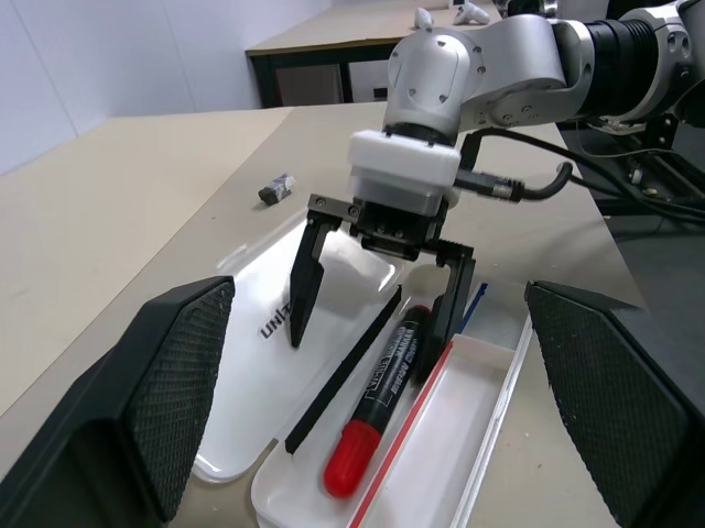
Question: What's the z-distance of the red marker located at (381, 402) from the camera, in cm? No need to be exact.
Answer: ~23 cm.

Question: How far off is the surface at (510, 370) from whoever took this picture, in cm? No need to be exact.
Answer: ~25 cm.

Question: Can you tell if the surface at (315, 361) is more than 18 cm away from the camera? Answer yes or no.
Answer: Yes.

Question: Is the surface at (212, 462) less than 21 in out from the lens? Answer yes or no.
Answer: Yes.

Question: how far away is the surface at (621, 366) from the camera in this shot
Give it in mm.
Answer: ~68 mm.

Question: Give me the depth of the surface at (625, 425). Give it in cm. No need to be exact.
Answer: ~7 cm.

